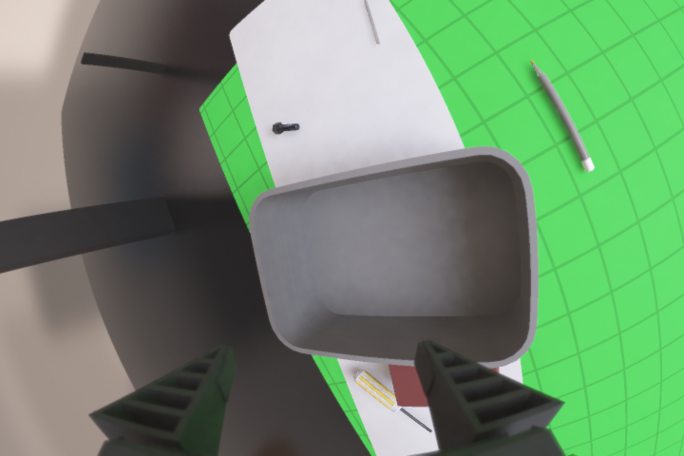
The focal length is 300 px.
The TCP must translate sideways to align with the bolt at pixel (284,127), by 0.041 metres left.
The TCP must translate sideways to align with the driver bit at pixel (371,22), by 0.052 metres right.
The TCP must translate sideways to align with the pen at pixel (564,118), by 0.199 metres right.
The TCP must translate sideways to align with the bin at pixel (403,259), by 0.078 metres right.
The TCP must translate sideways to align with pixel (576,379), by 0.255 metres right.
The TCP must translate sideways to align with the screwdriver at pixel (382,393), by 0.067 metres right.
